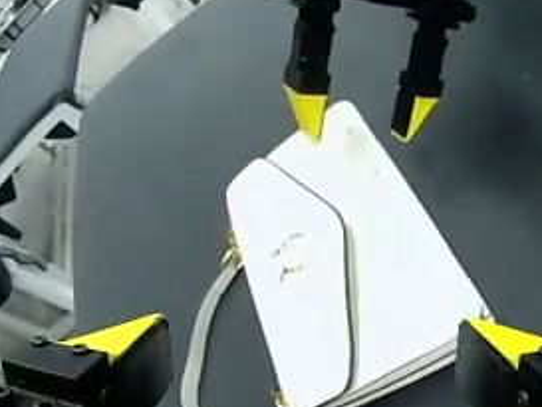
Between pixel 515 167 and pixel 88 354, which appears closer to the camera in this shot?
pixel 88 354

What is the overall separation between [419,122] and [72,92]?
105.8 centimetres

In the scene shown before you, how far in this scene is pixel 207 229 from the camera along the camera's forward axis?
1.381 ft

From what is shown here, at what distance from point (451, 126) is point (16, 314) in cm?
211.7

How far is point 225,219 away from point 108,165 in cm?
28.5

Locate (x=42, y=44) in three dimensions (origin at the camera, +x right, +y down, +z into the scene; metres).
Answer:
(-0.989, -0.651, 1.510)

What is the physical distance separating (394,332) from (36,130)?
1155mm

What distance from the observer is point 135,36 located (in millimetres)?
3154

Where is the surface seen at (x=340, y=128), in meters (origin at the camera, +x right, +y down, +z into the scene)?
(0.052, -0.057, 0.311)

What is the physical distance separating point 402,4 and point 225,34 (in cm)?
43.2

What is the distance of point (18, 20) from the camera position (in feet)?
14.516

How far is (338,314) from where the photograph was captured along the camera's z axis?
23.9cm

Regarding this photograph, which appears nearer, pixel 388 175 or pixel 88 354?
pixel 88 354

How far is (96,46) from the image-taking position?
3.634 meters

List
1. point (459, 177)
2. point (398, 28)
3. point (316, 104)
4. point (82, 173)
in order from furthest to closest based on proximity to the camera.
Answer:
1. point (82, 173)
2. point (398, 28)
3. point (459, 177)
4. point (316, 104)

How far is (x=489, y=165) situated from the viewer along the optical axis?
0.964 ft

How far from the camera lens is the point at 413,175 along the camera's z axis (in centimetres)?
32.6

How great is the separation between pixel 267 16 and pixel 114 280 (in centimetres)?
42.1

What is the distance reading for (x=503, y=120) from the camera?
0.303 meters

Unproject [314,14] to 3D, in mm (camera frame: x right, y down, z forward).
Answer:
(24, -111, 230)

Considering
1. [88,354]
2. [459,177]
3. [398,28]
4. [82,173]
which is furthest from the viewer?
[82,173]

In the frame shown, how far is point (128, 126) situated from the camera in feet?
2.074
